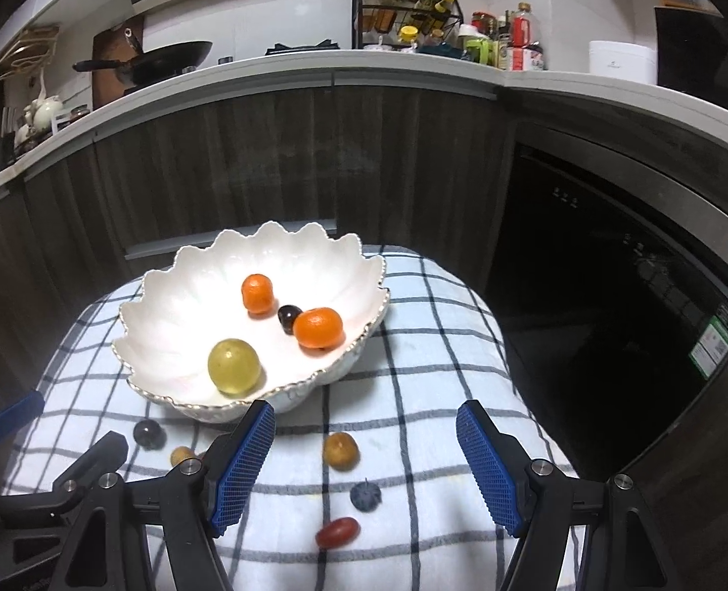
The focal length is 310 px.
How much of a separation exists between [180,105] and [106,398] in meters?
0.583

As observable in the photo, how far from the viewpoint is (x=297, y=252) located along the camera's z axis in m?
0.392

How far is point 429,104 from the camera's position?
22.13 inches

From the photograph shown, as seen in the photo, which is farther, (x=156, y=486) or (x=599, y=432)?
(x=599, y=432)

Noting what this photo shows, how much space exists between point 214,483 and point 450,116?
28.17 inches

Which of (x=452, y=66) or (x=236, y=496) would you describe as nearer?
(x=236, y=496)

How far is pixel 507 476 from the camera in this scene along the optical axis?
6.7 centimetres

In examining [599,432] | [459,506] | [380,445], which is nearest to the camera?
[459,506]

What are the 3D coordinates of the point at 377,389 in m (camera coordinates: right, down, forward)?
(0.012, 0.082, 0.265)

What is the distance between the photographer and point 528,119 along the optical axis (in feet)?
1.692

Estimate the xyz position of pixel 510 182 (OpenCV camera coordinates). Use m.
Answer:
(0.336, -0.266, 0.631)

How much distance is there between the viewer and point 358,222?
0.715 metres

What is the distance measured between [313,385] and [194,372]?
0.472ft

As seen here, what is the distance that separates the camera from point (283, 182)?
0.635 metres

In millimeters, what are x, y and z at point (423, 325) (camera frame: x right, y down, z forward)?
(64, 32, 332)

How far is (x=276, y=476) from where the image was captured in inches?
7.76

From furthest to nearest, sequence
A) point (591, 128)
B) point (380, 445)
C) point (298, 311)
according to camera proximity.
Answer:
point (591, 128)
point (298, 311)
point (380, 445)

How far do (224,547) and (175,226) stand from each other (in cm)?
70.9

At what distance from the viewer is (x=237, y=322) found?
1.096 ft

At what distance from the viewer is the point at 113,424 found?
0.213m

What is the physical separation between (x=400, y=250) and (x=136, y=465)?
0.432 metres

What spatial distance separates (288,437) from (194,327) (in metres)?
0.186

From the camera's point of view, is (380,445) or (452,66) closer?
(380,445)
